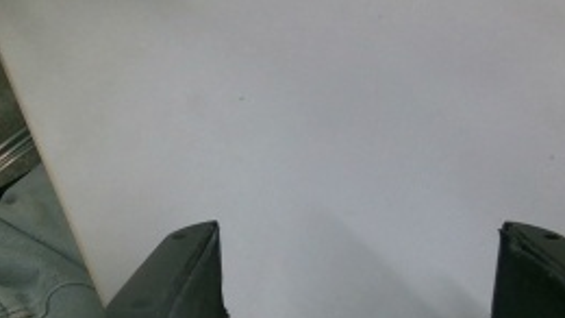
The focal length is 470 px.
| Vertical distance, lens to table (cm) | 12.7 |
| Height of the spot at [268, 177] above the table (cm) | 0.0 |
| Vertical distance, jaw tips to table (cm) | 2.7 |
